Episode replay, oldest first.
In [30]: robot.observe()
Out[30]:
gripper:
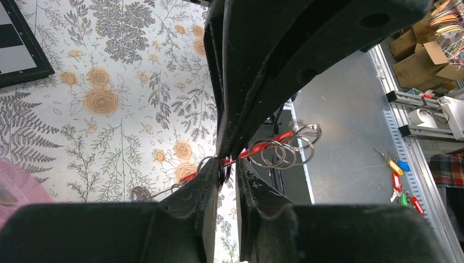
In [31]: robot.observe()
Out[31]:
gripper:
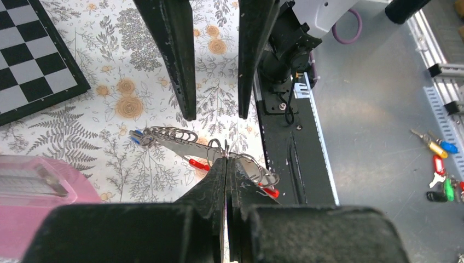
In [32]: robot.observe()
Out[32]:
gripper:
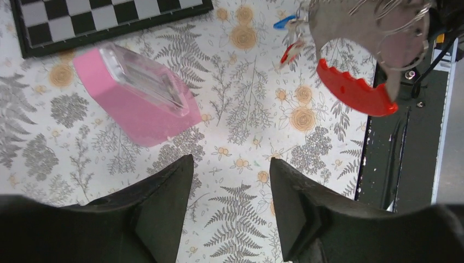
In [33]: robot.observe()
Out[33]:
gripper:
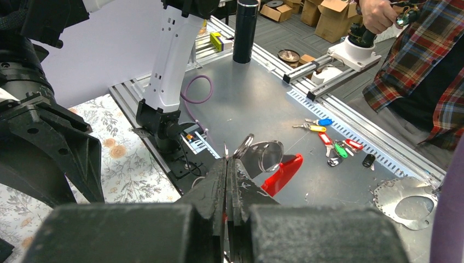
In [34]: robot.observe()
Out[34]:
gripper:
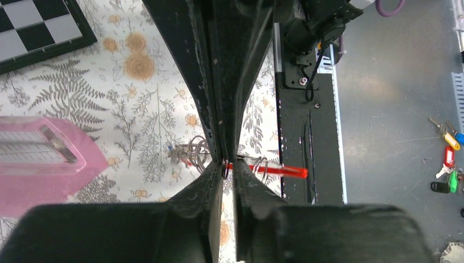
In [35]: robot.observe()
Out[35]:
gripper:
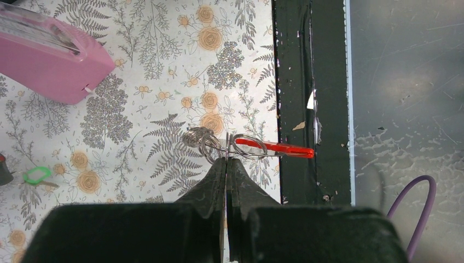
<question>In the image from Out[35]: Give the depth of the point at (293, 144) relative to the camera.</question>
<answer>It's roughly 40.8 centimeters from the lens.</answer>
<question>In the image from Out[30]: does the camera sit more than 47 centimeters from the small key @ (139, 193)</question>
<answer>no</answer>
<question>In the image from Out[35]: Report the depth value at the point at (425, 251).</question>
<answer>Depth: 41.8 centimeters.</answer>
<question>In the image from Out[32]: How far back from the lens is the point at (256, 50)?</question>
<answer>The camera is 40.2 centimeters from the point at (256, 50).</answer>
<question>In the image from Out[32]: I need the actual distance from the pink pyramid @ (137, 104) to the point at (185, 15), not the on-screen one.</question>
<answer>I'd say 22.6 centimeters.</answer>
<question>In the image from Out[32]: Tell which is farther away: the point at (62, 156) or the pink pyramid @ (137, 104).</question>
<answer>The more distant is the point at (62, 156).</answer>
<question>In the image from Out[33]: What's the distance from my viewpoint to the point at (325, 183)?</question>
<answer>Around 57.4 centimeters.</answer>
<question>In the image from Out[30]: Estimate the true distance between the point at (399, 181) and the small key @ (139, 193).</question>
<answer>The distance is about 60.1 centimeters.</answer>
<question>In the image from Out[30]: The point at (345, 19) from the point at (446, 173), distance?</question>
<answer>roughly 106.3 centimeters</answer>
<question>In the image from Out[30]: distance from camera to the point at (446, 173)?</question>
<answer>I'd say 82.3 centimeters.</answer>
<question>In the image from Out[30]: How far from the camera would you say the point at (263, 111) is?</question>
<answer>Maybe 11.5 centimeters.</answer>
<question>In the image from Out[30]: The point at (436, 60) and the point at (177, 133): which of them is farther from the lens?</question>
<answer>That's the point at (436, 60).</answer>
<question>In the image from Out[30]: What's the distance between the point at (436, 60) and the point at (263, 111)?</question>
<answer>About 294.2 centimeters, straight-line.</answer>
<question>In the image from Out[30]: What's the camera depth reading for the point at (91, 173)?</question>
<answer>Somewhere near 31.2 centimeters.</answer>
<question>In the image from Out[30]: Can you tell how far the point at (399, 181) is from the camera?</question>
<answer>I'd estimate 57.8 centimeters.</answer>
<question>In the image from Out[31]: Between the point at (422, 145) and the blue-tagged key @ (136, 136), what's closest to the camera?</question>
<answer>Closer: the blue-tagged key @ (136, 136)</answer>
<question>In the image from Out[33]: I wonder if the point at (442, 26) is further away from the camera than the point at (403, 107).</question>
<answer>no</answer>
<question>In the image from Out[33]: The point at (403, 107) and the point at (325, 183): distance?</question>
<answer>I get 53.8 centimeters.</answer>
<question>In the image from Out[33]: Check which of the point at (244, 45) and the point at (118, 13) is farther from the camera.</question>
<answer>The point at (244, 45) is the more distant one.</answer>
